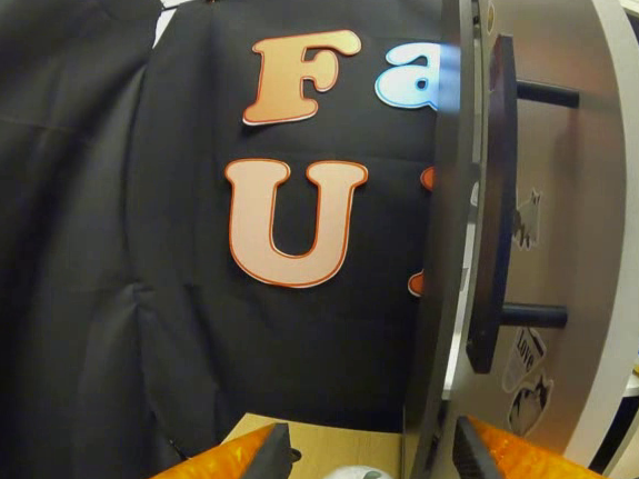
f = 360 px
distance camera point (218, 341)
0.833 m

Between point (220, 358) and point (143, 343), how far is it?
0.204 m

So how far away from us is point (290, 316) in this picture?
0.790 m

